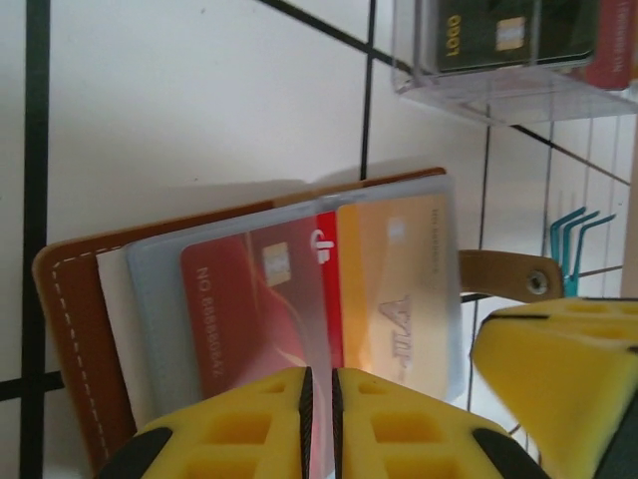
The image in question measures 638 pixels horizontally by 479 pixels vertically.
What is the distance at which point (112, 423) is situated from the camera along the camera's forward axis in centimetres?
8.5

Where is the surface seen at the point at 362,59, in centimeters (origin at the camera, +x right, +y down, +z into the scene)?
(1.6, -6.5, 14.1)

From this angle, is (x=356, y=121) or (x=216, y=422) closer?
(x=216, y=422)

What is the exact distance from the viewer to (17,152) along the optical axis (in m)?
0.077

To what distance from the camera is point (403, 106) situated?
159 mm

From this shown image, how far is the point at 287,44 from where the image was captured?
0.118 meters

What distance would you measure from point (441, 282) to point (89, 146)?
0.433 feet

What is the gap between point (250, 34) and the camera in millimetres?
110

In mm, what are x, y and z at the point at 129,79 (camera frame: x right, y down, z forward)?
(-43, -37, 89)

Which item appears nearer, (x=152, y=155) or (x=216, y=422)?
(x=216, y=422)

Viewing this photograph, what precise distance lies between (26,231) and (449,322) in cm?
15.0

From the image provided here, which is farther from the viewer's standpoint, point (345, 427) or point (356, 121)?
point (356, 121)

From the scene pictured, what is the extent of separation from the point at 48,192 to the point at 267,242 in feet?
0.160

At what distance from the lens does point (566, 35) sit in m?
0.140

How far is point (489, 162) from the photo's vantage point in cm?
21.5

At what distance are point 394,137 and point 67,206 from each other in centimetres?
11.6

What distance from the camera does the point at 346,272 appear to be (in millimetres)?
124

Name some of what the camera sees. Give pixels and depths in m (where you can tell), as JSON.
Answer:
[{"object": "clear tray", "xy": [498, 90]}, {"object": "red card", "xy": [254, 299], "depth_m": 0.100}]
